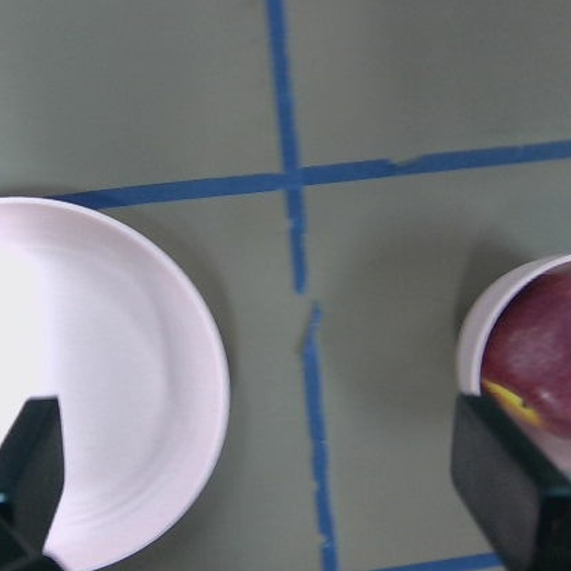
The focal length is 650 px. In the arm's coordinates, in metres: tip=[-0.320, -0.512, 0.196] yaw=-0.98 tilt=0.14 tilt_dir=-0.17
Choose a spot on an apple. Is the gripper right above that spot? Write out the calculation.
Apple: pixel (564, 346)
Spot straight below the gripper: (204, 289)
Offset right in the picture: about 0.173 m
Offset up in the picture: about -0.024 m
Picture right, in the arm's axes = (cos(yaw), sin(yaw)) = (cos(-0.98), sin(-0.98)) = (0.557, -0.830)
Picture up, in the arm's axes = (-sin(yaw), cos(yaw)) = (0.830, 0.557)
Move = offset right * picture right + offset up * picture up = 0.173 * (0.557, -0.830) + (-0.024) * (0.830, 0.557) = (0.076, -0.157) m
Target = tip + move = (-0.320, -0.512) + (0.076, -0.157) = (-0.244, -0.669) m
Distance to move = sqrt(0.076^2 + (-0.157)^2) = 0.174 m
Lined up (within 0.02 m)? 0.174 >= 0.02, so no
